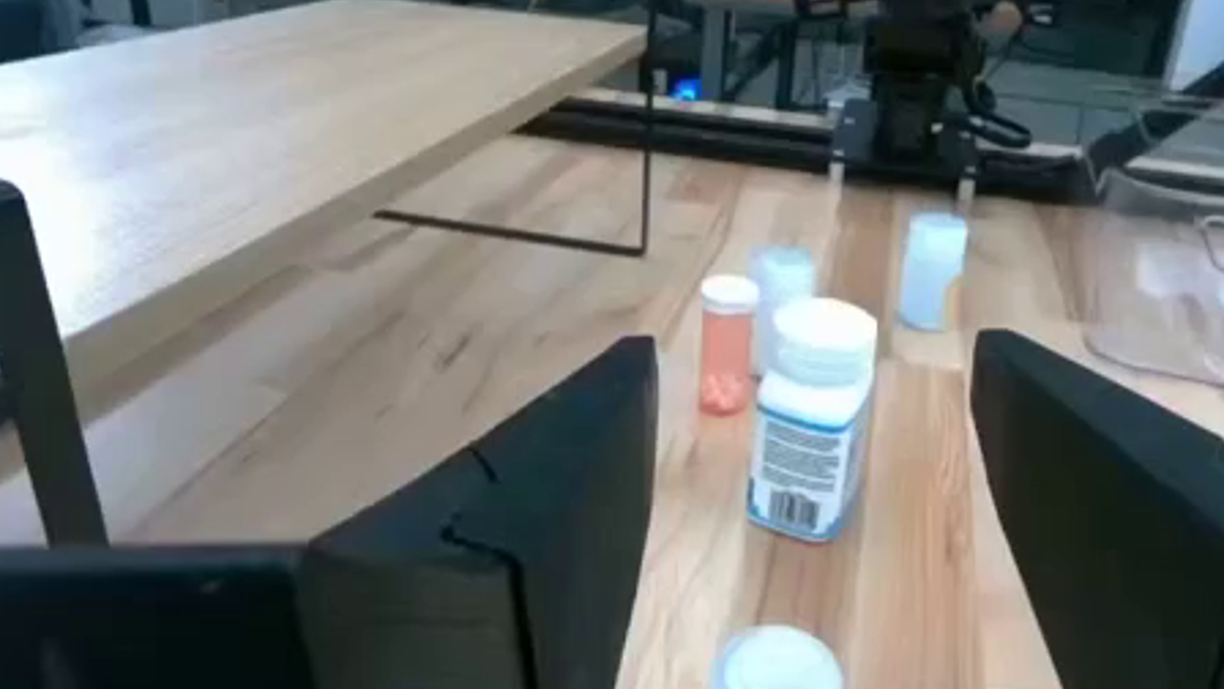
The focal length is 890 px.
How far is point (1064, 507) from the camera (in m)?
0.082
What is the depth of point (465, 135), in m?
0.314
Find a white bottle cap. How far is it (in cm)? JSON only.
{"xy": [774, 665], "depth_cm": 21.2}
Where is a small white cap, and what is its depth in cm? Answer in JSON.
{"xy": [728, 291], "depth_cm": 39.7}
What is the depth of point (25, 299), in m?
0.150
